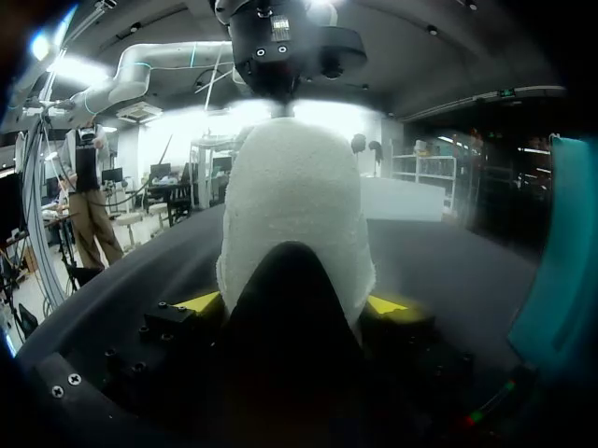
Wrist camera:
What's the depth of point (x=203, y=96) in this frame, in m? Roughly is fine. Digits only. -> 3.7
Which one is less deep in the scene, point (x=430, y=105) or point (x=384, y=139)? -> point (x=430, y=105)
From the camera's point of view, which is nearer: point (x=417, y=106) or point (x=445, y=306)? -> point (x=445, y=306)
